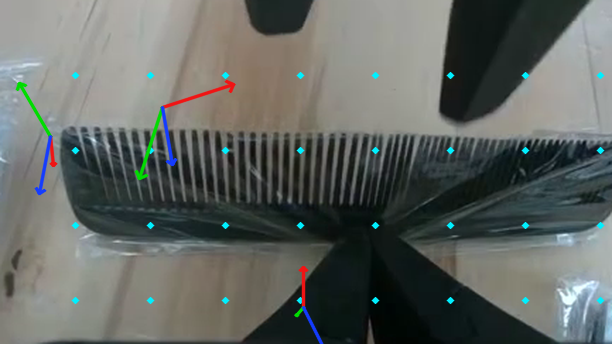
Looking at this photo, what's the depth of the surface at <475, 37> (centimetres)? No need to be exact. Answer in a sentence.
It's roughly 6 centimeters from the lens.
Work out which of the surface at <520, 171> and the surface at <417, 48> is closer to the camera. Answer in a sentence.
That would be the surface at <520, 171>.
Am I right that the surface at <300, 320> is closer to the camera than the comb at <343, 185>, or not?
Yep
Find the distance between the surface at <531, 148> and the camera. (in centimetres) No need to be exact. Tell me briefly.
Around 10 centimeters.
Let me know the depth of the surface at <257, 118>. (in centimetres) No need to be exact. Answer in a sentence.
Its depth is about 12 centimeters.
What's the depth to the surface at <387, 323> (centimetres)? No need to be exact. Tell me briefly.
8 centimeters, roughly.
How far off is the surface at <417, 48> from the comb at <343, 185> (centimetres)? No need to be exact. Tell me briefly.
Just about 5 centimeters.
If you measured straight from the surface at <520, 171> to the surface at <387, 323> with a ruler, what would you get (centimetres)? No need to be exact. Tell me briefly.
Around 5 centimeters, point to point.
